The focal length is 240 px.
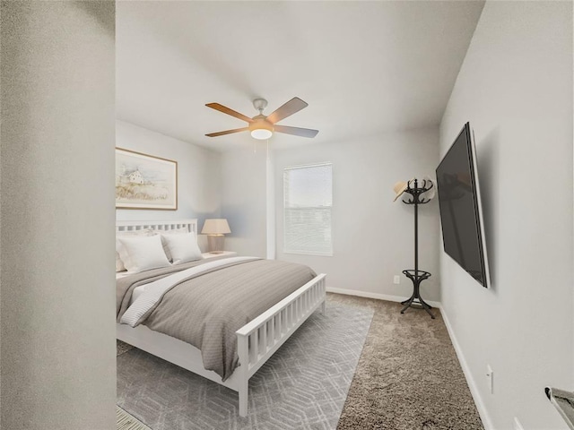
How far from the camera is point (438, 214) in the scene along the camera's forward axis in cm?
325

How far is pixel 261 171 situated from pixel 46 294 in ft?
12.9

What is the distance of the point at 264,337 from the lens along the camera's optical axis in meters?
1.77

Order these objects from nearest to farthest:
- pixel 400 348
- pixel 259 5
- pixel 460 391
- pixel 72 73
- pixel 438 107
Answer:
pixel 72 73, pixel 259 5, pixel 460 391, pixel 400 348, pixel 438 107

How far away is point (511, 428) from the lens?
3.62ft

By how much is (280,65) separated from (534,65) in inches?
63.1

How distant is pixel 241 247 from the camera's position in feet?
15.2

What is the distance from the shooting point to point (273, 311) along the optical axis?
6.14 ft

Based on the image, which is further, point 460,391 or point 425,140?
point 425,140

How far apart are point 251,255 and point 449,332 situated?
123 inches

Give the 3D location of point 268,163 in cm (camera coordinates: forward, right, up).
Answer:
(436, -34, 94)

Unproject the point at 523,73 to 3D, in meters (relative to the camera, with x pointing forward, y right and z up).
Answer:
(1.00, 0.99, 0.59)

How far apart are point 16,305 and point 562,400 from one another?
47.2 inches

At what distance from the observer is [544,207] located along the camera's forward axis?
2.81ft

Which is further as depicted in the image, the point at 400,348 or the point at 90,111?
the point at 400,348

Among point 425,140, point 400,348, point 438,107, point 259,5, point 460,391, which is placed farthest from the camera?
point 425,140

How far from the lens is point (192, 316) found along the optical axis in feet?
5.52

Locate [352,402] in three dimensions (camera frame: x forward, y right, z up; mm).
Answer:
(1614, 445, -1269)

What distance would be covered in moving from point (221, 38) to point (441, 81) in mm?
1965

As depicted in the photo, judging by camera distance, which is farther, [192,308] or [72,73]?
[192,308]

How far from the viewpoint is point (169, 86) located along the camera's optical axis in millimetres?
2314

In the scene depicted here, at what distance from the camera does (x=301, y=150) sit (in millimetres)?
4207

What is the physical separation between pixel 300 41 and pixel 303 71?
0.35 meters
